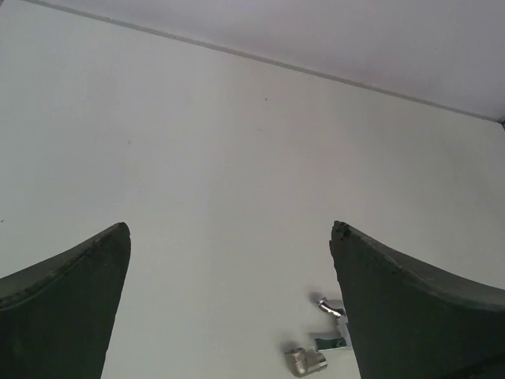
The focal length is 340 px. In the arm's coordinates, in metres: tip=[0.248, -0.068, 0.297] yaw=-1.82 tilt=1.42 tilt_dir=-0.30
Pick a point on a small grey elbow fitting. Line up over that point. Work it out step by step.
Small grey elbow fitting: pixel (307, 363)
Where the gripper would land: (159, 330)
Error right in the image: about 0.176 m
Error up in the image: about -0.034 m
Image right, in the arm's axes = (cos(yaw), sin(yaw)) = (cos(-1.82), sin(-1.82)) = (-0.247, -0.969)
Image up, in the arm's axes = (-sin(yaw), cos(yaw)) = (0.969, -0.247)
Move = error right * image right + error up * image up = 0.176 * (-0.247, -0.969) + (-0.034) * (0.969, -0.247) = (-0.076, -0.162) m
Target = tip + move = (0.248, -0.068) + (-0.076, -0.162) = (0.172, -0.230) m
Distance to move = sqrt((-0.076)^2 + (-0.162)^2) = 0.179 m
Already lined up (within 0.02 m)? 0.179 >= 0.02, so no
